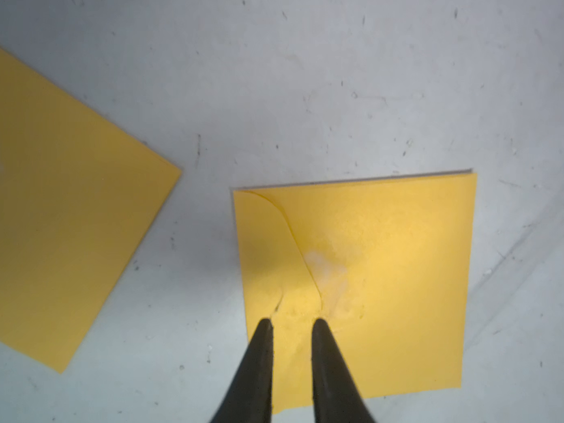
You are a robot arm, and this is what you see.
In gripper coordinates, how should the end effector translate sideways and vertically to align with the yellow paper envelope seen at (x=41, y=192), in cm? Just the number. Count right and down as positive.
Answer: (-10.7, -3.2)
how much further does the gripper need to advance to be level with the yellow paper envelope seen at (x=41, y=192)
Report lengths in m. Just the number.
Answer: 0.038
